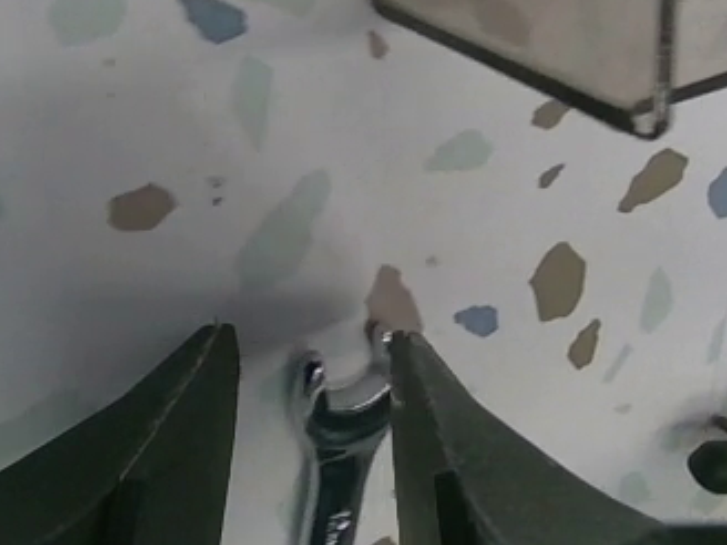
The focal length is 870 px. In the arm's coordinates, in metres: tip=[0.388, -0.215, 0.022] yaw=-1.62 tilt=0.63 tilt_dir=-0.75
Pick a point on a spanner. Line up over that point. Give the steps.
Spanner: at (342, 419)
Spot straight below the gripper: (289, 320)
Error right in the image ≈ 0.010 m
Error up in the image ≈ -0.024 m
Image right, in the arm's axes = (cos(yaw), sin(yaw)) = (cos(-1.62), sin(-1.62)) = (-0.049, -0.999)
Image up, in the arm's axes = (-sin(yaw), cos(yaw)) = (0.999, -0.049)
Move = error right × image right + error up × image up = 0.010 × (-0.049, -0.999) + (-0.024) × (0.999, -0.049) = (-0.024, -0.009) m
Target = tip + move = (0.388, -0.215) + (-0.024, -0.009) = (0.364, -0.224) m
Distance to move = √((-0.024)² + (-0.009)²) = 0.026 m
Lined up to begin with (within 0.02 m)? 0.026 ≥ 0.02, so no
